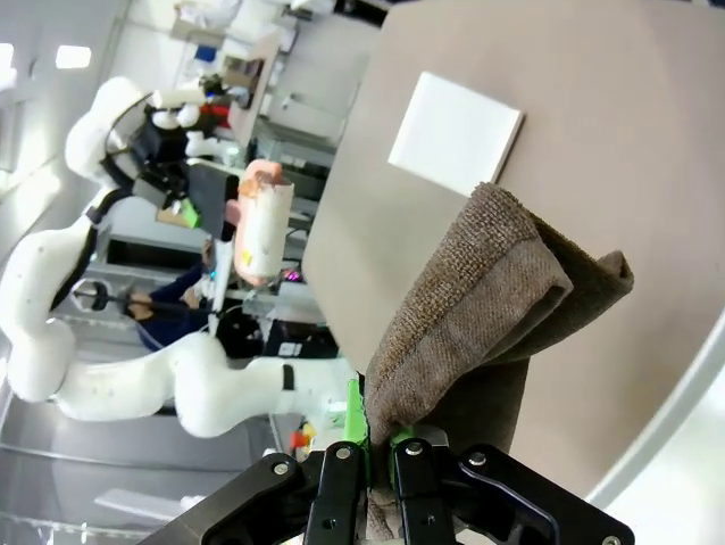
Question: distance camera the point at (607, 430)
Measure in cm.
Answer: Estimated at 27.0 centimeters.

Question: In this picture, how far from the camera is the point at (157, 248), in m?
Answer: Estimated at 5.027 meters.

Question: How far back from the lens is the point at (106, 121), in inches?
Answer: The point at (106, 121) sits about 20.0 inches away.

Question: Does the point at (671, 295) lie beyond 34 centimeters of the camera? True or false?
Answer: False.

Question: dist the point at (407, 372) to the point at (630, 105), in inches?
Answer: 12.8 inches or so.

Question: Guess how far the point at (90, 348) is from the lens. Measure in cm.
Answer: It's 345.9 centimeters away.

